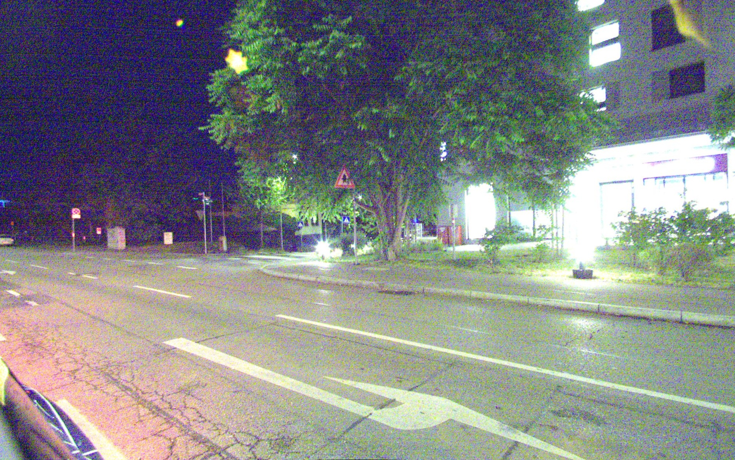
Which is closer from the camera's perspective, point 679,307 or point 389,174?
point 679,307

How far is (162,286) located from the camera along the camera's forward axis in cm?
1024

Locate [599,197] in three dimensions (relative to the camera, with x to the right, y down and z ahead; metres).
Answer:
(11.78, -1.49, 18.92)

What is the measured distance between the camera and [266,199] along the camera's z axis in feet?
105

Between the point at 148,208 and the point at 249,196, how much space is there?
7.42 m

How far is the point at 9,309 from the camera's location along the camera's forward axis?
7.48 meters

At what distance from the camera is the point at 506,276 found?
9224mm

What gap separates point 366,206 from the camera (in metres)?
14.0

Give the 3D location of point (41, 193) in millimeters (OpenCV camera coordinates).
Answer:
(-36055, -3807, 42992)

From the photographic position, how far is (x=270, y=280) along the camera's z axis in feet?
36.4

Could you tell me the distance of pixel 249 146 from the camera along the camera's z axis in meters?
11.4

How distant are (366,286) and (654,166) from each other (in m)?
15.6

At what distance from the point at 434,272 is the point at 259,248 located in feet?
78.3

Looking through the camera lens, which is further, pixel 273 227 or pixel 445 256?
pixel 273 227

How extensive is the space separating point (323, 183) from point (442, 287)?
5705 mm

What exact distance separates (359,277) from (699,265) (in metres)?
7.17

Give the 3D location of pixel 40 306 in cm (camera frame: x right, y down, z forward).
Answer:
(-649, 153, 772)

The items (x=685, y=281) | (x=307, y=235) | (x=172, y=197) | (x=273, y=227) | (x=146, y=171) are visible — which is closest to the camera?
(x=685, y=281)

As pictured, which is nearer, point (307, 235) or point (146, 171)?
point (146, 171)

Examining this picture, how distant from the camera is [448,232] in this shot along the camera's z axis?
24.7 meters

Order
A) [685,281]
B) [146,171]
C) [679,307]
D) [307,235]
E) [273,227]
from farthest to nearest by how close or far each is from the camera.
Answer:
1. [307,235]
2. [273,227]
3. [146,171]
4. [685,281]
5. [679,307]

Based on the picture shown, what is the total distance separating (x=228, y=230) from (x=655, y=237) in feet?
129

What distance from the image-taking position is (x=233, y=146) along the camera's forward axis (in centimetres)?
1108
